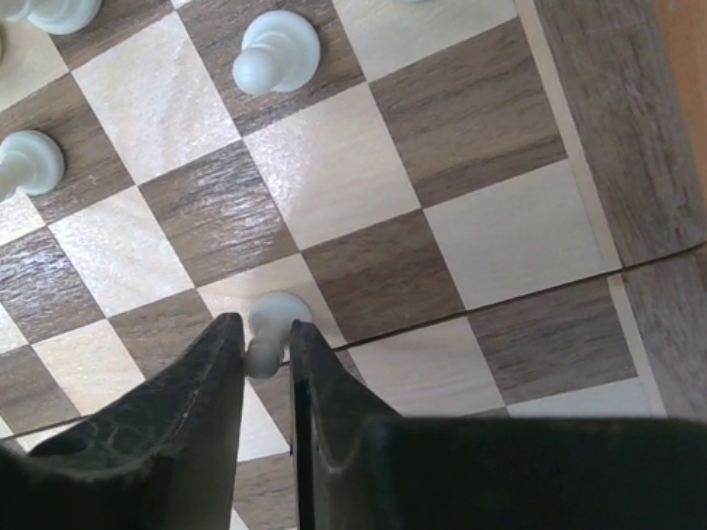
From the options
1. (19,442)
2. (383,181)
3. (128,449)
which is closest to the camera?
(128,449)

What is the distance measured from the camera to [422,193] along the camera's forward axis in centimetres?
13.7

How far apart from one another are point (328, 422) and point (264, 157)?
0.073 metres

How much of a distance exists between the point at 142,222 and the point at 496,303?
0.087 meters

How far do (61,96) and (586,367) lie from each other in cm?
13.8

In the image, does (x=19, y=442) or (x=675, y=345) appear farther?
(x=19, y=442)

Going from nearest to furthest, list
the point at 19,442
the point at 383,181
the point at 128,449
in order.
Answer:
the point at 128,449 < the point at 383,181 < the point at 19,442

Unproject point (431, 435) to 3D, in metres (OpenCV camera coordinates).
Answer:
(0.004, 0.009, 0.035)

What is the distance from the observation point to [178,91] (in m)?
0.134

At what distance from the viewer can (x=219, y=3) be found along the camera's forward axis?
0.406 feet

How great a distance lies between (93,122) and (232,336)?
0.061 m

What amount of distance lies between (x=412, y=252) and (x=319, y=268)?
0.022 meters

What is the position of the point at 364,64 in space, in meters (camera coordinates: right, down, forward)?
(0.002, -0.040, 0.125)

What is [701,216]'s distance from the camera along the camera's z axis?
0.131 metres

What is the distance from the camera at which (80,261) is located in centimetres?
15.9

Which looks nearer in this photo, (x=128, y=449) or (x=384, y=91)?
(x=128, y=449)

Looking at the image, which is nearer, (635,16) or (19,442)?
(635,16)

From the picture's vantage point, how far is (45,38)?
133 mm

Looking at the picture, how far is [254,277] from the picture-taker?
153mm

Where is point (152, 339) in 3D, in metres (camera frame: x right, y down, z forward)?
(-0.056, 0.021, 0.168)

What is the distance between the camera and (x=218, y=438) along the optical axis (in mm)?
110

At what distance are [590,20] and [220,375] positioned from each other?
0.306 ft

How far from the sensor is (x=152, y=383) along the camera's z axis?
0.326ft
